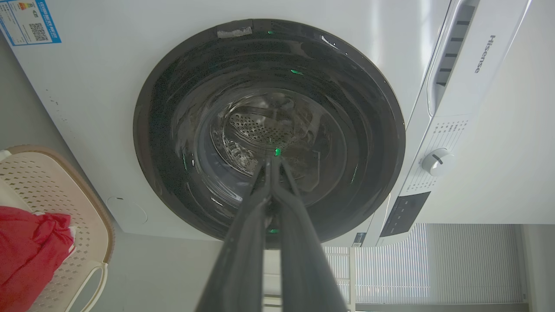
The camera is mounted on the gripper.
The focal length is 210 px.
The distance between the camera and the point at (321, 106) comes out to 35.8 centimetres.
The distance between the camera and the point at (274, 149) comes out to 47.8 centimetres.
